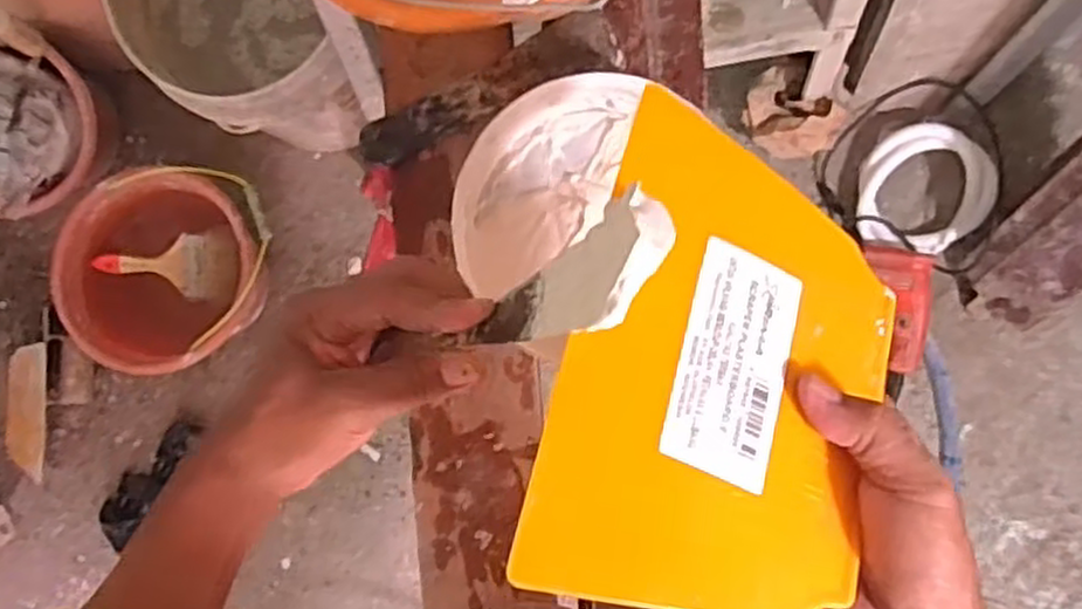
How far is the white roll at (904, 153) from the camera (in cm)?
120.9
